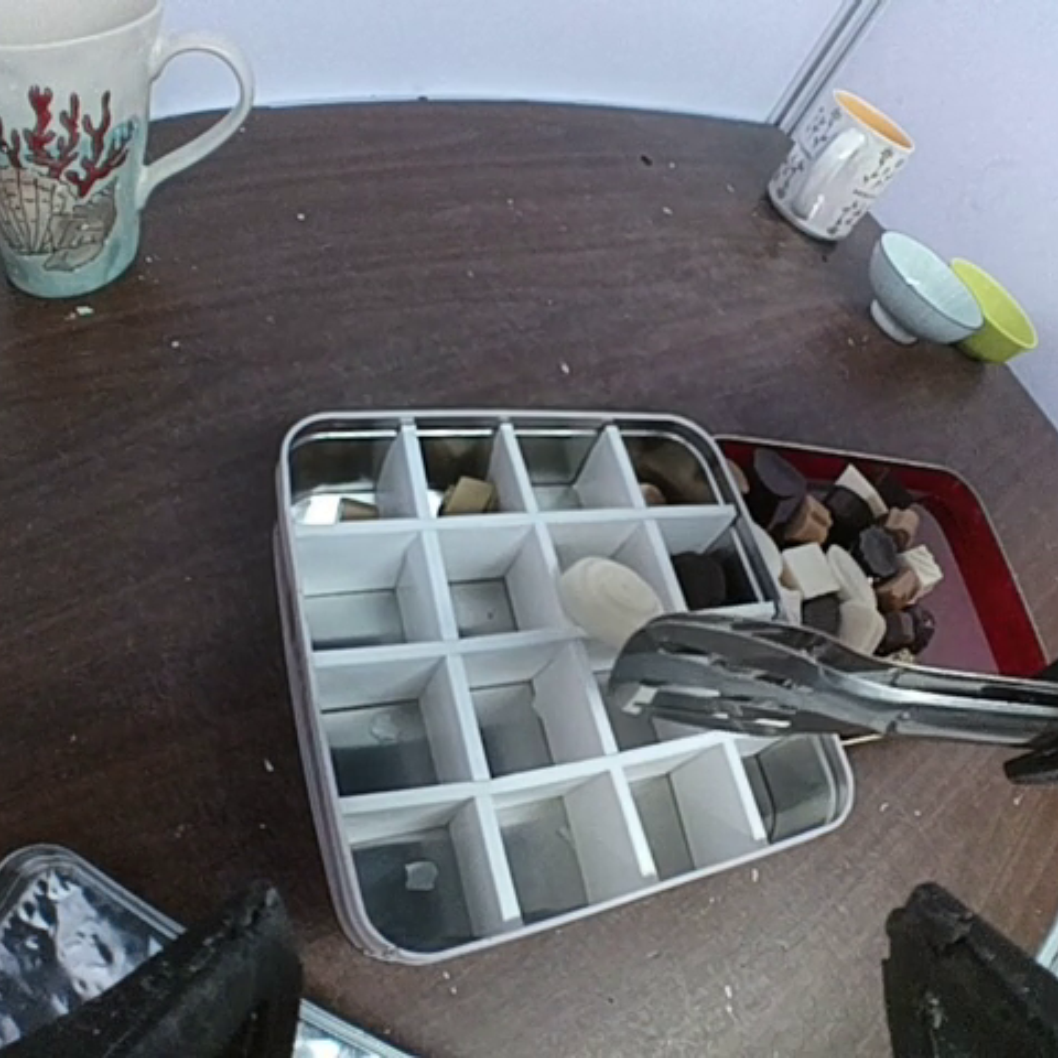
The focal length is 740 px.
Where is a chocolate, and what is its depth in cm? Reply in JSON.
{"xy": [878, 552], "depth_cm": 38.4}
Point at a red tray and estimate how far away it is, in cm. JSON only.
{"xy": [986, 633], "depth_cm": 42.4}
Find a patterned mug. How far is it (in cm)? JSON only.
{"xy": [847, 155], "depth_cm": 52.3}
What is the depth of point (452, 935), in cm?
22.6
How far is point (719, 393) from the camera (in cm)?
43.1
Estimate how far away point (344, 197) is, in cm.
39.9
